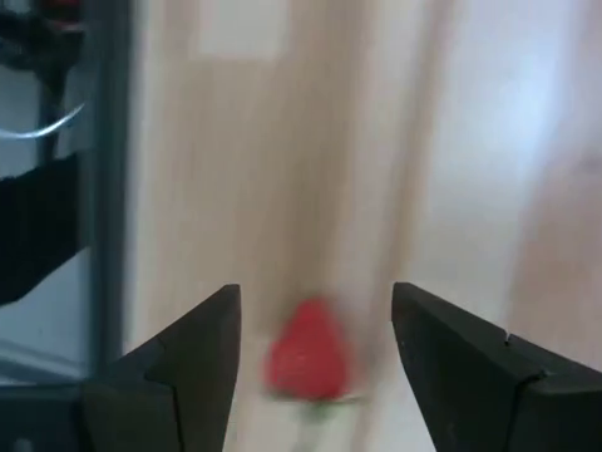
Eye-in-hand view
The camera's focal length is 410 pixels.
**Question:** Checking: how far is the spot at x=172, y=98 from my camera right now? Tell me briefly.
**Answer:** The depth is 5.7 inches.

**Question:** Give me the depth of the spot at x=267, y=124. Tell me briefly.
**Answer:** 5.6 inches or so.

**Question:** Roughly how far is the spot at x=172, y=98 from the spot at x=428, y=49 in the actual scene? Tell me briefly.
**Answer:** Around 3.5 inches, point to point.

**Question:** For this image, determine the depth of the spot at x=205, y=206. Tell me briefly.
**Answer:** Maybe 6.0 inches.

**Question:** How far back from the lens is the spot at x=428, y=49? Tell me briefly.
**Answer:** 5.2 inches, roughly.

